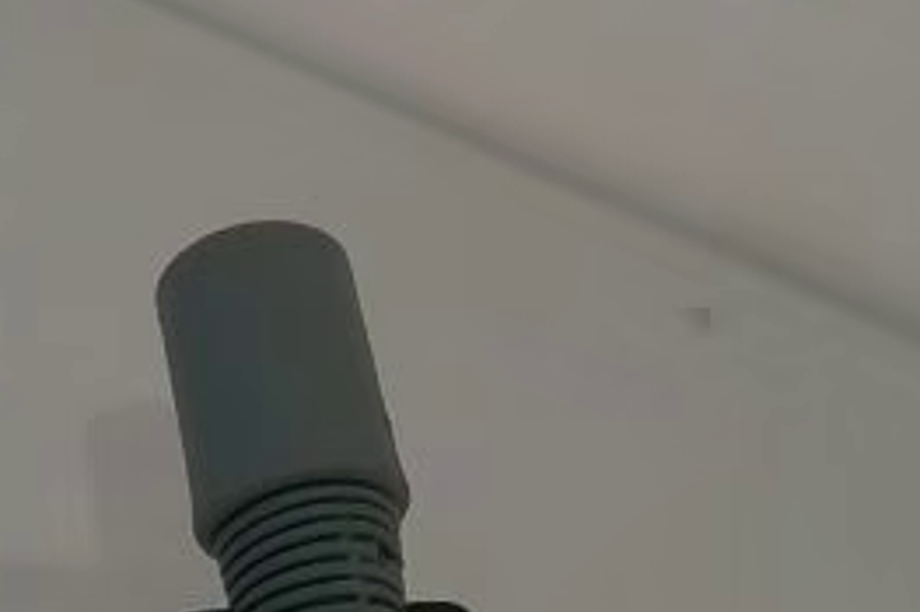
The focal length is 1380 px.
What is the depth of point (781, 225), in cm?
39.5
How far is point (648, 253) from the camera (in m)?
0.365
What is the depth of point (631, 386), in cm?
33.4
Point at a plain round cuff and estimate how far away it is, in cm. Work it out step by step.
Pixel: (274, 368)
Endpoints: (173, 400), (367, 353)
Span in pixels = sqrt((367 - 173)^2 + (400 - 353)^2) = 200 px
Physical span: about 2.5 cm
Distance = focal length * physical span / span in pixels = 1380 * 2.5 / 200 = 17.2 cm
